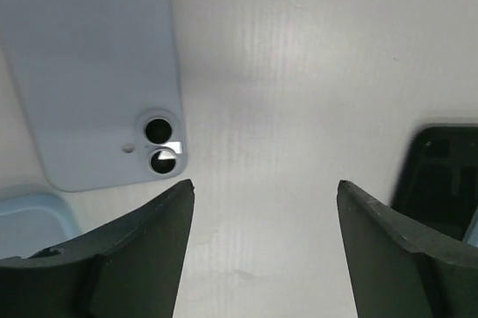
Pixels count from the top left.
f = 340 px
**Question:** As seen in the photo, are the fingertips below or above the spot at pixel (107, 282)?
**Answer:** above

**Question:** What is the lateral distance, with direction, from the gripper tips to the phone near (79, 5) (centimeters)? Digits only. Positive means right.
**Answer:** -8.0

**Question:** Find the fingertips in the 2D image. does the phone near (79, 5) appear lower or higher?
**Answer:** higher

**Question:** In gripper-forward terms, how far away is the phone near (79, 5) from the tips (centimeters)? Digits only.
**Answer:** 5.8

